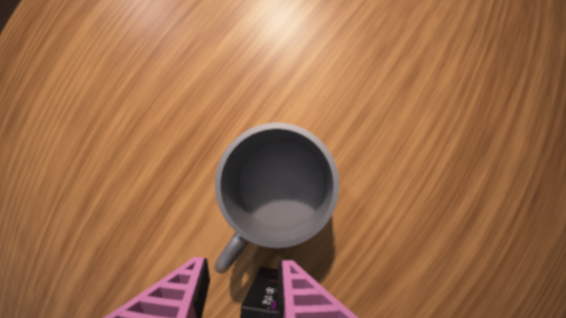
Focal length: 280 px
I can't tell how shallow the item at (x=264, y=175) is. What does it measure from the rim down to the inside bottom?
53 millimeters
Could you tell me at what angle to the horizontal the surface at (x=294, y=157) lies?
0°
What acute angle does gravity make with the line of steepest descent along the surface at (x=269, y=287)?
0°
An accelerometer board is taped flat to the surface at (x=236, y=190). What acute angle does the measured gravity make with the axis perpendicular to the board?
88°
